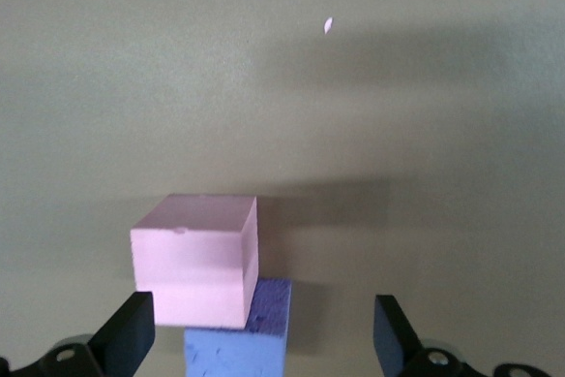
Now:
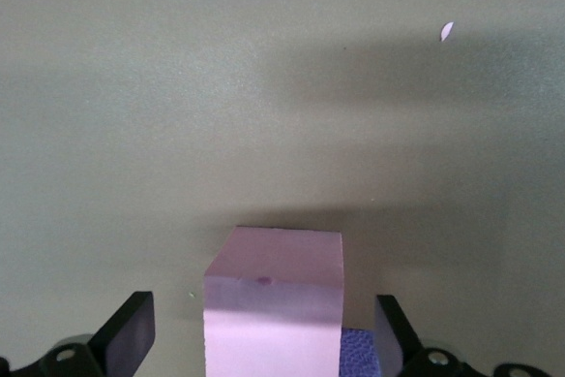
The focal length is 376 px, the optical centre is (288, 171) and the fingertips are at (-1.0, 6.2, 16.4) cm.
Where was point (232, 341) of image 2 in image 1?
[158, 282]
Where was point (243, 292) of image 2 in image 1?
[163, 240]
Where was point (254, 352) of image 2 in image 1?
[177, 290]
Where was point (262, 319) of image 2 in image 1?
[180, 262]
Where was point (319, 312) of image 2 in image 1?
[224, 255]
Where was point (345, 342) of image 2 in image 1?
[264, 287]
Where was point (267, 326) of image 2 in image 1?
[184, 268]
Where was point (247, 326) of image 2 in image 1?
[169, 269]
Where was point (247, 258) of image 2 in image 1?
[170, 216]
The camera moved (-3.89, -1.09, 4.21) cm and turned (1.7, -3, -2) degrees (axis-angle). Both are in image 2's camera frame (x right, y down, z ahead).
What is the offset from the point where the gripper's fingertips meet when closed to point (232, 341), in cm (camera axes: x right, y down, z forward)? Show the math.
Match in image 1: (158, 282)
Lens distortion: small
Corrected for the turn = (158, 282) rotated by (-1.7, 3, 2) degrees = (175, 288)
Shift in x = 175 - 232 = -57 px
Pixels from centre = 175 - 288 = -113 px
Depth = (focal length · move right - pixels from centre · move ahead) / shift = (376 · (-3.89) - (-113) · 4.21) / (-57) = (-1462.64 - (-475.73)) / (-57) = -986.91 / (-57) = 17.3 cm
Right of the camera = (x - centre x) · depth / focal length = (232 - 288) · 17.3 / 376 = -2.6 cm
Down from the camera = (y - centre y) · depth / focal length = (341 - 171) · 17.3 / 376 = 7.8 cm
Offset = (right, down, depth) - fingertips = (-2.6, 7.8, 17.3) - (-1.0, 6.2, 16.4) = (-1.6, 1.6, 0.9) cm
Between the fingers? maybe
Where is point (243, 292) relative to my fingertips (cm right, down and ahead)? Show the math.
Match in image 1: (163, 240)
Lens distortion: small
Corrected for the turn = (163, 240) rotated by (-1.7, 3, 2) degrees = (181, 246)
Shift in x = 181 - 243 = -62 px
Pixels from centre = 181 - 288 = -107 px
Depth = (focal length · move right - pixels from centre · move ahead) / shift = (376 · (-3.89) - (-107) · 4.21) / (-62) = (-1462.64 - (-450.47)) / (-62) = -1012.17 / (-62) = 16.3 cm
Right of the camera = (x - centre x) · depth / focal length = (243 - 288) · 16.3 / 376 = -2.0 cm
Down from the camera = (y - centre y) · depth / focal length = (292 - 171) · 16.3 / 376 = 5.2 cm
Offset = (right, down, depth) - fingertips = (-2.0, 5.2, 16.3) - (-1.0, 6.2, 16.4) = (-1.0, -1.0, -0.1) cm
Between the fingers? maybe
